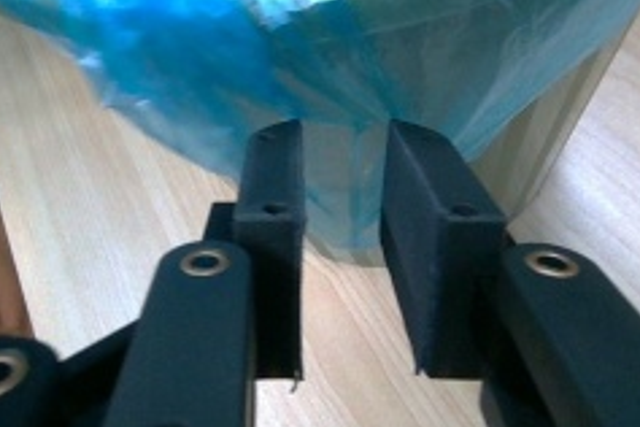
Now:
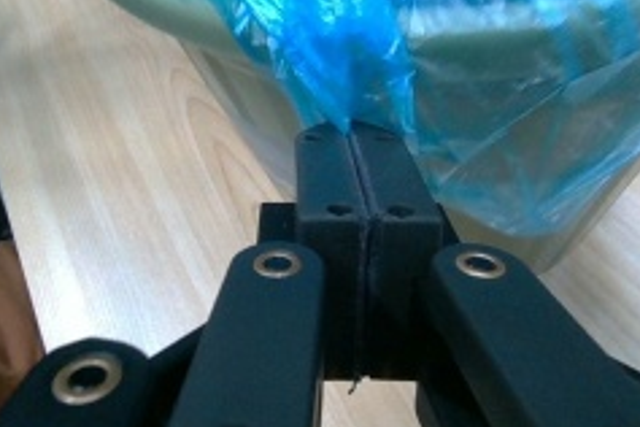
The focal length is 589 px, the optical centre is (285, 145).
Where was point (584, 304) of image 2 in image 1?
hidden
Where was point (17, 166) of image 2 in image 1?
[0, 128]
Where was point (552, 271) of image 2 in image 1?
[527, 222]
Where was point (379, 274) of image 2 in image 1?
moved
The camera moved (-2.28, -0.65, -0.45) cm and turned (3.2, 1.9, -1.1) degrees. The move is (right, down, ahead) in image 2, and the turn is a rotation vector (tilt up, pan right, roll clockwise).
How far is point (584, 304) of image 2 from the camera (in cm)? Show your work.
Same point in image 1: hidden, so can't triangulate
Estimated depth: about 25.2 cm
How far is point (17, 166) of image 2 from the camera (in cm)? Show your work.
Same point in image 1: (0, 128)
Lens distortion: small
Without the rotation = (0, 128) rotated by (-3.2, -1.9, 1.1) degrees = (-24, 155)
Parallax in x = -24 - 17 = -41 px
Pixels from centre = -24 - 285 = -309 px
Depth = (focal length * move right - pixels from centre * move ahead) / parallax = (589 * (-2.28) - (-309) * (-0.45)) / (-41) = (-1342.92 - 139.05) / (-41) = -1481.97 / (-41) = 36.1 cm
